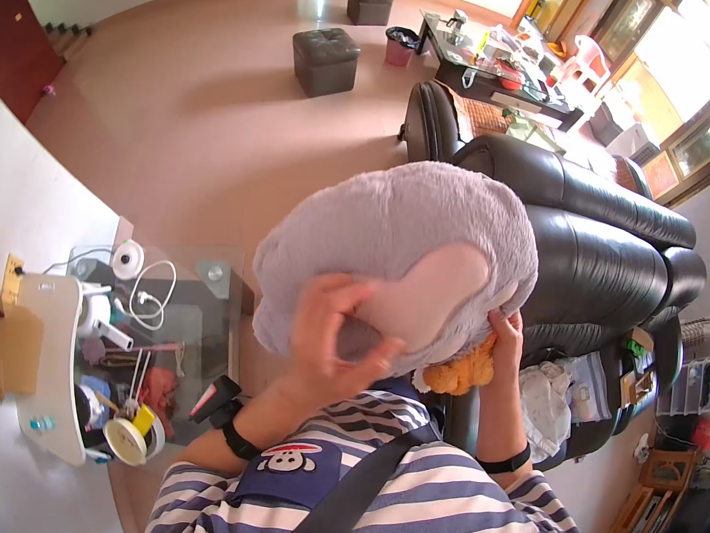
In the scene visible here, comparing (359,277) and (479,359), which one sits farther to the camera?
(479,359)

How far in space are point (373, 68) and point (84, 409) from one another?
250.1cm

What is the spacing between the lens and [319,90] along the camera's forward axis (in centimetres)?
165.7

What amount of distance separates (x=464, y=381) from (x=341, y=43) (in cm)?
185.1

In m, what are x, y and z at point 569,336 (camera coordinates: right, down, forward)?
(0.842, 0.271, 0.915)

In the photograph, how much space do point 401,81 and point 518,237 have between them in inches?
85.33

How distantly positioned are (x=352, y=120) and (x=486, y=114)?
0.864 m

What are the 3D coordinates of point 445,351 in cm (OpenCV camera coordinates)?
(10.2, 9.4, 31.2)

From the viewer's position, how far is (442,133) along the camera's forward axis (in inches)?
43.92

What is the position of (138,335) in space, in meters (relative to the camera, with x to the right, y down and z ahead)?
(-0.795, 0.260, 0.864)

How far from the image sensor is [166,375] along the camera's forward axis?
34.35 inches

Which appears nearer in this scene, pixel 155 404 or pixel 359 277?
pixel 359 277

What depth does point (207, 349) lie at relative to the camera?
6.373ft

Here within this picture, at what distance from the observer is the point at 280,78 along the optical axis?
1.697m

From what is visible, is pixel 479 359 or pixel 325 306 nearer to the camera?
pixel 325 306

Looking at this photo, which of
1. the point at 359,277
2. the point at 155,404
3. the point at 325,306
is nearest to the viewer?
the point at 325,306

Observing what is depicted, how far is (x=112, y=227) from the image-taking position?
1086mm

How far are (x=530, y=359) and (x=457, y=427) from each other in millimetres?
396

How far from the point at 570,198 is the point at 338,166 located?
131.0 cm

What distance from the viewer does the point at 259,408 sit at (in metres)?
0.279

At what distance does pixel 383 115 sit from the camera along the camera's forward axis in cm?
183.0

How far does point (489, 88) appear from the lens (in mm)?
1777

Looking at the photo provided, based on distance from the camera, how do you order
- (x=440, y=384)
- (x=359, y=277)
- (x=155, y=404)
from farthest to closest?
1. (x=155, y=404)
2. (x=440, y=384)
3. (x=359, y=277)
